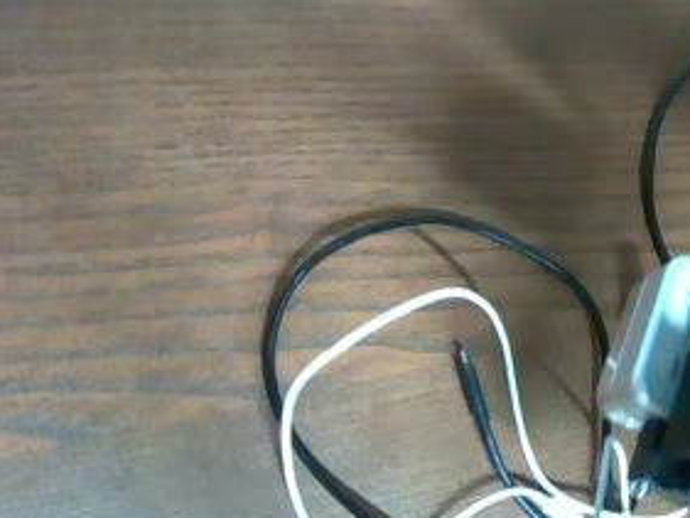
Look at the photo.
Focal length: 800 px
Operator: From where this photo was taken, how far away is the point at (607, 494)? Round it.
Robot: about 36 cm
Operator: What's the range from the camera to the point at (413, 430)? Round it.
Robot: about 34 cm
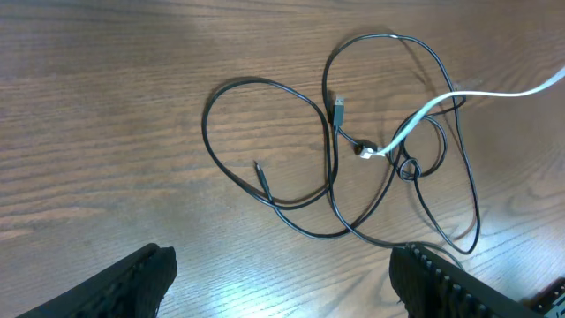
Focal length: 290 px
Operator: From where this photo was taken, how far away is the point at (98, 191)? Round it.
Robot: about 28 cm
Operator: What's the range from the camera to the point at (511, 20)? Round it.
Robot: about 58 cm
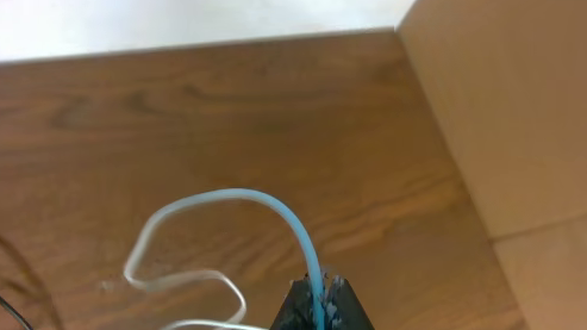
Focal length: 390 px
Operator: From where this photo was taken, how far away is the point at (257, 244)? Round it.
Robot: about 50 cm
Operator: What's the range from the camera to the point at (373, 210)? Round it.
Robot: about 56 cm
